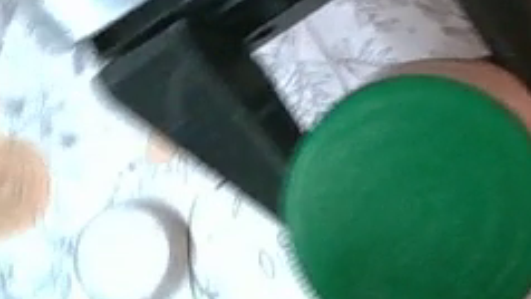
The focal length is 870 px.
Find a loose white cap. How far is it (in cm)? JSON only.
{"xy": [132, 253], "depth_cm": 32.2}
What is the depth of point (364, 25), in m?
0.344
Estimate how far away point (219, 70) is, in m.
0.174
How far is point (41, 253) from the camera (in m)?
0.335
